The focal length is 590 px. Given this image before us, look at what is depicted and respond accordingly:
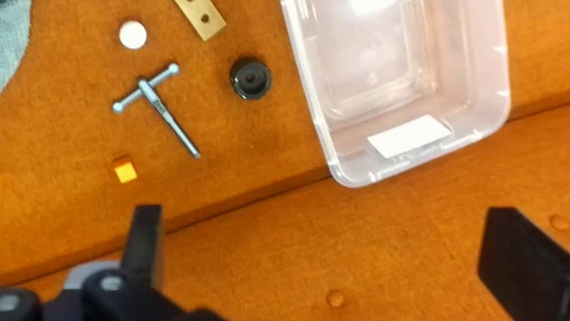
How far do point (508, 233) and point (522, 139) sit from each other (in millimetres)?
778

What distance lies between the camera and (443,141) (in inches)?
32.93

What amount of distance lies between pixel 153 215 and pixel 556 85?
2.930 feet

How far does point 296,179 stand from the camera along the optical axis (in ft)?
3.155

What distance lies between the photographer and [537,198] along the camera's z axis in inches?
30.65

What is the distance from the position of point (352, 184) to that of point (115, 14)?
393 mm

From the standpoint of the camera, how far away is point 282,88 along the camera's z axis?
894mm

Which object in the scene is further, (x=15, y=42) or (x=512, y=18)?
(x=512, y=18)

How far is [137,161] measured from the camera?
87.1cm

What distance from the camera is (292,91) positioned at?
0.900 metres

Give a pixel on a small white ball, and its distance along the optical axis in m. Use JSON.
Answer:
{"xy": [133, 34], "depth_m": 0.769}

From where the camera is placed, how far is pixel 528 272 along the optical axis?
0.477 feet

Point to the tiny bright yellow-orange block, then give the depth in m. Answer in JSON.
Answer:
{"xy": [125, 172], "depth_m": 0.867}

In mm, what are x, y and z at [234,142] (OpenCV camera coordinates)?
(-79, -27, 905)

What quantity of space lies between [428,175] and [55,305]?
2.564 ft

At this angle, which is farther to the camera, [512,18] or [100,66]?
[512,18]

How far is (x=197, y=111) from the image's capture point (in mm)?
867

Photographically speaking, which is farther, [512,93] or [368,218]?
[512,93]

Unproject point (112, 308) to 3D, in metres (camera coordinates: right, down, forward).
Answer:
(-0.032, 0.027, 0.104)
